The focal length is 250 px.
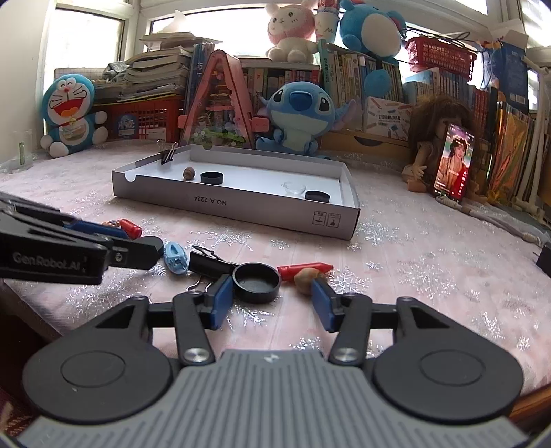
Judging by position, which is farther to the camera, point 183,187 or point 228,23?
point 228,23

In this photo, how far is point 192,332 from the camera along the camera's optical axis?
6.7 centimetres

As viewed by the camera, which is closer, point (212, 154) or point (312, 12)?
point (212, 154)

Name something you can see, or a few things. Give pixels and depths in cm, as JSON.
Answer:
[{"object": "red crayon-like stick", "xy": [289, 272], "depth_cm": 18.2}, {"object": "black open cap", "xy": [256, 282], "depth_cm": 17.6}, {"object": "cloth", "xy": [396, 264], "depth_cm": 21.7}]

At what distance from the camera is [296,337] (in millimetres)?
139

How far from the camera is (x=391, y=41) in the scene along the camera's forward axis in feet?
1.775

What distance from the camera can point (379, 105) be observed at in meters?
0.555

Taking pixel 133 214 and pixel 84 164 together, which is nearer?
pixel 133 214

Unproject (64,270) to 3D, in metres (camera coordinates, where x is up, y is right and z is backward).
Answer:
(-0.023, -0.093, -0.085)

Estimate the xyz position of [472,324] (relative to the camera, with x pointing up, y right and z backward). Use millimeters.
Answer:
(-81, 154, -140)

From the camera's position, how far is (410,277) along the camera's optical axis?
7.82 inches

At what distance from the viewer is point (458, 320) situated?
14.6 centimetres

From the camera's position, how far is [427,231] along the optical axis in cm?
28.7

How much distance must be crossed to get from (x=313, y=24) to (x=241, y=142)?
0.437m

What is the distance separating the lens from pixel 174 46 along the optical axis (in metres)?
0.596

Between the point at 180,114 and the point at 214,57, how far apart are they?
0.219 metres

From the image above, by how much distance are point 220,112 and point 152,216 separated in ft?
1.202

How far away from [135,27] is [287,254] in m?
1.107
